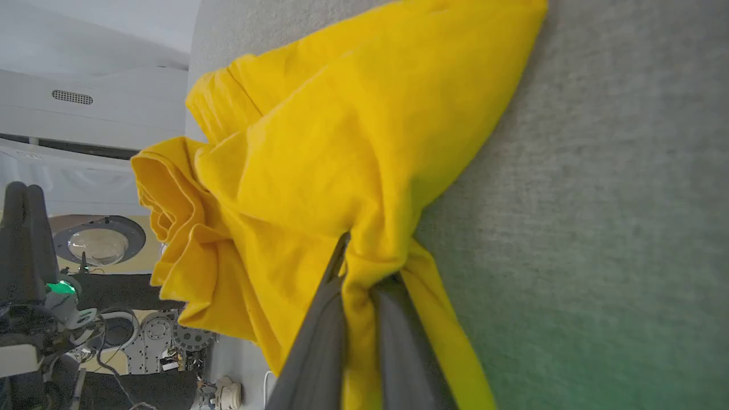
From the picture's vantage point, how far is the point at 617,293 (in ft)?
0.216

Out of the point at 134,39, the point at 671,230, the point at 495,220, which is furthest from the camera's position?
the point at 134,39

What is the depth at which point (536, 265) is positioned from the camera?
78 mm

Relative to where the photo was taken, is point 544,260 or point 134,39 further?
point 134,39

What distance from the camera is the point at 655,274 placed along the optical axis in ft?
0.199

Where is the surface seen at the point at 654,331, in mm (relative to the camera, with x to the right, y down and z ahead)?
(68, 29, 61)

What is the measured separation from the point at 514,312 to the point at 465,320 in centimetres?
1.7

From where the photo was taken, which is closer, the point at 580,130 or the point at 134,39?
the point at 580,130

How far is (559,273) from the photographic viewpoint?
7.4cm

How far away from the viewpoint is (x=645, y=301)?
62mm

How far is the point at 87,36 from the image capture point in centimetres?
76.0

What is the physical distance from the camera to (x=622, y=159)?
6.4 cm

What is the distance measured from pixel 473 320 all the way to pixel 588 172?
0.182 feet

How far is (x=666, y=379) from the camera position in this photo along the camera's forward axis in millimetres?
60

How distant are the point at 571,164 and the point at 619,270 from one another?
28 mm

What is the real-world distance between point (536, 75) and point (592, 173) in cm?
3.0

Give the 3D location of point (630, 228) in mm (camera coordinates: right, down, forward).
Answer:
(63, 6, 63)
